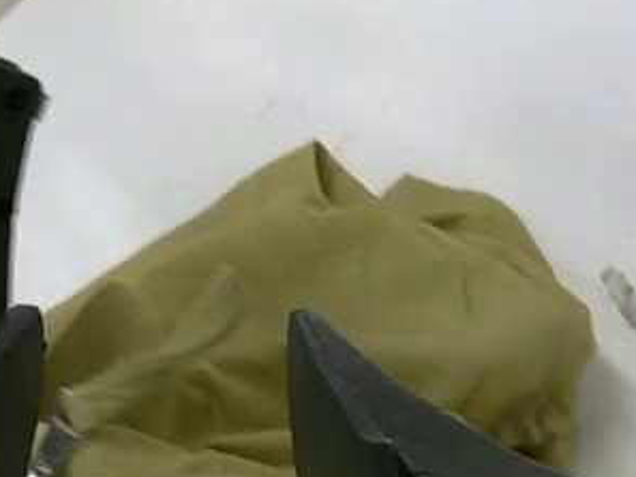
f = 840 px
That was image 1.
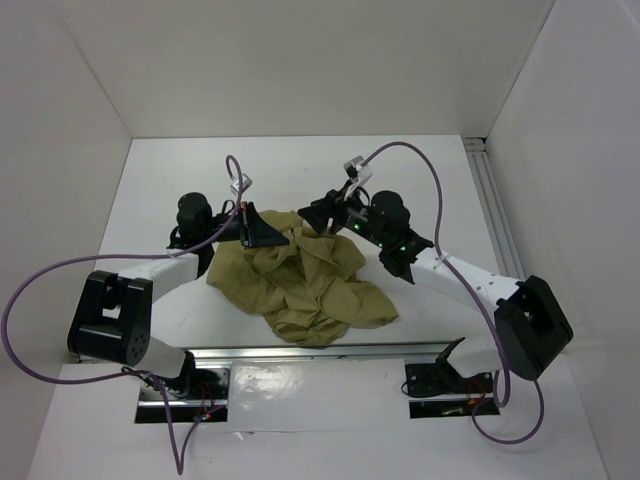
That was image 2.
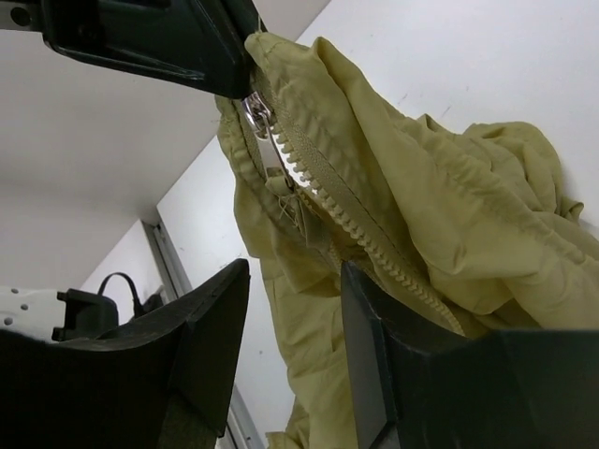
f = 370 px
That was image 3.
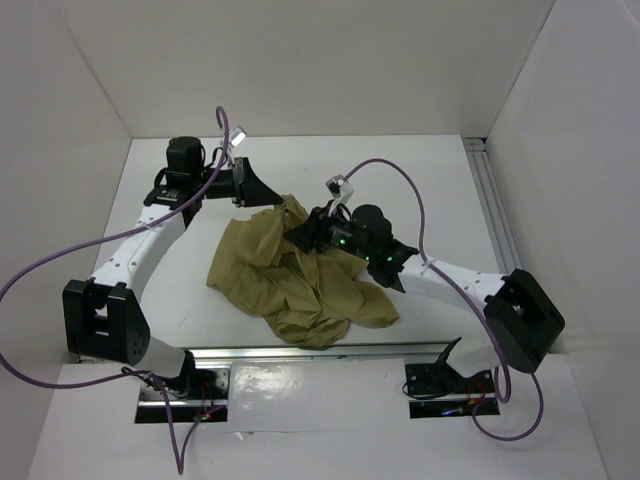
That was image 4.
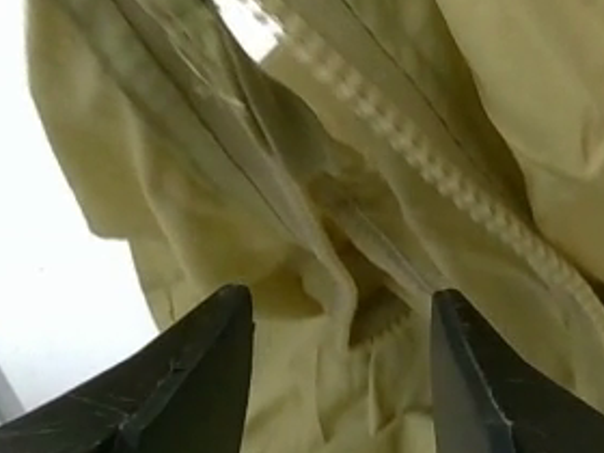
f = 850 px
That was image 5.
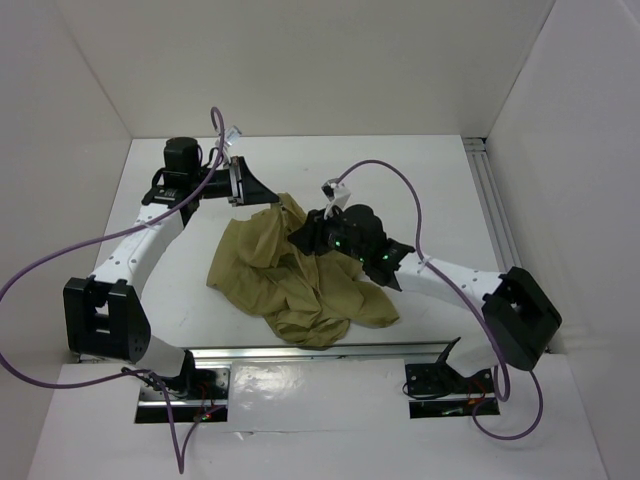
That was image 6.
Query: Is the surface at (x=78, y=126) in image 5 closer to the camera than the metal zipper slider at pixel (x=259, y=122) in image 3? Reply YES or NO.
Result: NO
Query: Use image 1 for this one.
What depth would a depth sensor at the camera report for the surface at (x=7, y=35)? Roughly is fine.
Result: 0.68 metres
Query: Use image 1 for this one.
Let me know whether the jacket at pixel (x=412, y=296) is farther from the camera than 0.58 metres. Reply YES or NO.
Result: NO
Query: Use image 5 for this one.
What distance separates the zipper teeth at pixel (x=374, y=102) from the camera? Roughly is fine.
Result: 0.12 metres
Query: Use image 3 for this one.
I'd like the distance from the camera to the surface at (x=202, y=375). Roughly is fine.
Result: 0.09 metres
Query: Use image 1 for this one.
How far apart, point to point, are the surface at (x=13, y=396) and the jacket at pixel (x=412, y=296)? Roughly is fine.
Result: 0.24 metres
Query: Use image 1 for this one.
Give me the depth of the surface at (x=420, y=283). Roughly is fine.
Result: 0.35 metres
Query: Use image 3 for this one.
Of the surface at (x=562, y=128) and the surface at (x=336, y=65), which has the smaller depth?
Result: the surface at (x=336, y=65)
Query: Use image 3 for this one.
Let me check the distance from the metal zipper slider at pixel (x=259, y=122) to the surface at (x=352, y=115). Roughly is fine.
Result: 0.03 metres
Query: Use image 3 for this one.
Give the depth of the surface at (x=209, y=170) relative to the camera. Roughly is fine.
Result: 0.63 metres
